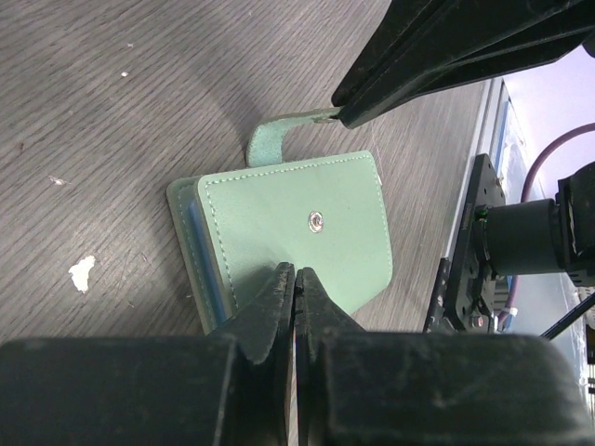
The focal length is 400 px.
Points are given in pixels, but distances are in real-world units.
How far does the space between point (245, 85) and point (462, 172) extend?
27.2 centimetres

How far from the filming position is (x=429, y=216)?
0.307m

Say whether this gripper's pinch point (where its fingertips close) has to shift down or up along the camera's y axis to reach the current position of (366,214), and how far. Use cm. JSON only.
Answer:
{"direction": "up", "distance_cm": 2.3}

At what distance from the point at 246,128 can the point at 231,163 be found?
19mm

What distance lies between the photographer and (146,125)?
139mm

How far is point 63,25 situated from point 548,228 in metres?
0.333

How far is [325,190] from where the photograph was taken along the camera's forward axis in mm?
173

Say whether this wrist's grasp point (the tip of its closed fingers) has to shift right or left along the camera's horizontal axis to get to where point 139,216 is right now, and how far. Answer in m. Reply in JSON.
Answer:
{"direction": "left", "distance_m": 0.050}

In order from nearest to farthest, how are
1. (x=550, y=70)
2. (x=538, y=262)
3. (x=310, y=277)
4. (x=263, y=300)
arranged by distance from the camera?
(x=263, y=300), (x=310, y=277), (x=538, y=262), (x=550, y=70)

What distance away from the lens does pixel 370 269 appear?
19.2cm

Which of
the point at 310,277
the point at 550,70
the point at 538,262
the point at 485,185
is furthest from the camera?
the point at 550,70

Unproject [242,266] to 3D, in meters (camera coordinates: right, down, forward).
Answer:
(-0.019, 0.015, 0.136)

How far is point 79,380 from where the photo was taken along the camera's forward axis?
0.105 ft

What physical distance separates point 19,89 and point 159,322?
0.261ft

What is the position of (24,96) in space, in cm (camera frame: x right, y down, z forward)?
(-7.6, -3.5, 11.2)

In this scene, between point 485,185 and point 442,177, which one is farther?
point 485,185

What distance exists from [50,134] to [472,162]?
0.381 m

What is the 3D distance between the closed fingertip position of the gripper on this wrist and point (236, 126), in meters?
0.068

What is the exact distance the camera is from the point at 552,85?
1.771 ft

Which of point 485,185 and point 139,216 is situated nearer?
point 139,216

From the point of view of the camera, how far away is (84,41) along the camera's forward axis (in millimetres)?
127

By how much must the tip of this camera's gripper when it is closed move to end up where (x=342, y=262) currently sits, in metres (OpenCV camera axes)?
(0.022, -0.001, 0.028)

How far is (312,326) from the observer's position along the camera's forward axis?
8.6 cm

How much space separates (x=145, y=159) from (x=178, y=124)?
2.0 cm

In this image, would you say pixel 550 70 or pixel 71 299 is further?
pixel 550 70

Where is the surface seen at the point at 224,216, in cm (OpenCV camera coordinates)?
(-2.4, -0.2, 13.2)

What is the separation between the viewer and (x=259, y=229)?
0.469ft
